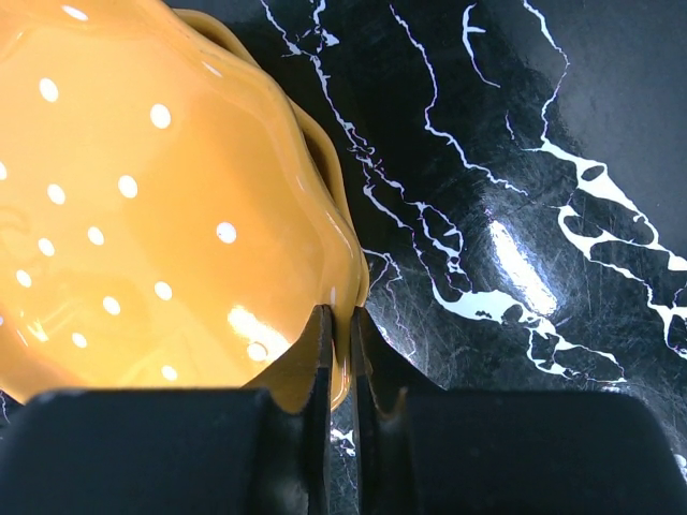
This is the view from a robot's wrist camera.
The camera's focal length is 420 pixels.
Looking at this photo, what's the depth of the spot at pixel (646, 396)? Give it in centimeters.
17.5

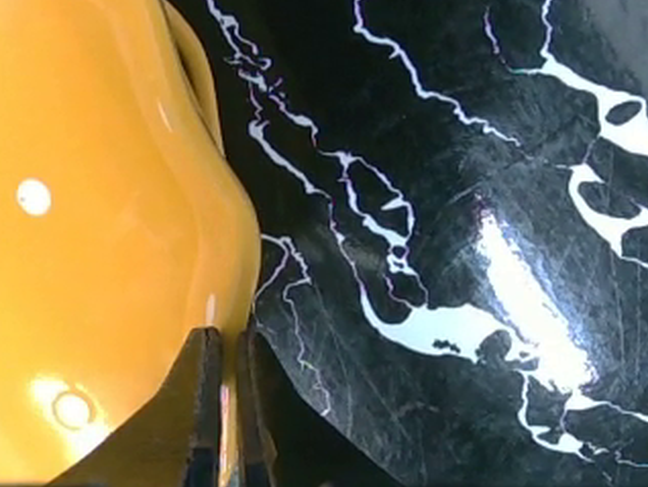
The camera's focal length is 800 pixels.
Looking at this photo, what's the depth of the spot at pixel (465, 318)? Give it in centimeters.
19.9

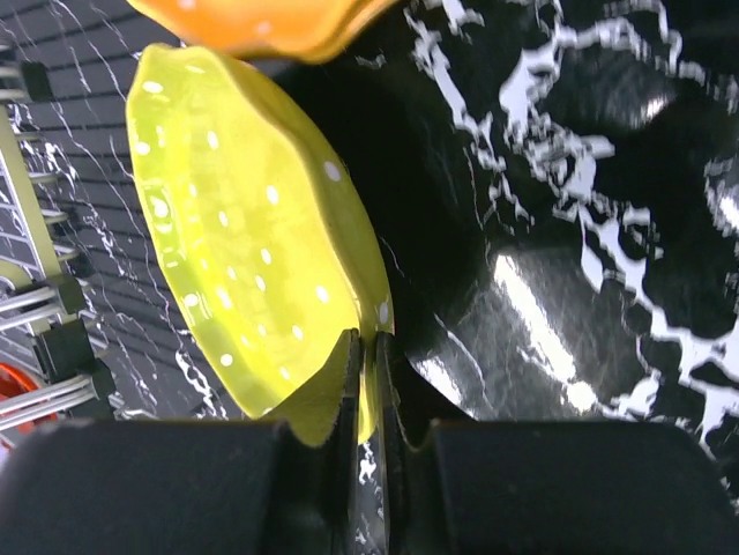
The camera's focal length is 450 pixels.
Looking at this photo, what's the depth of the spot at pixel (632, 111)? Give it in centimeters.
13.9

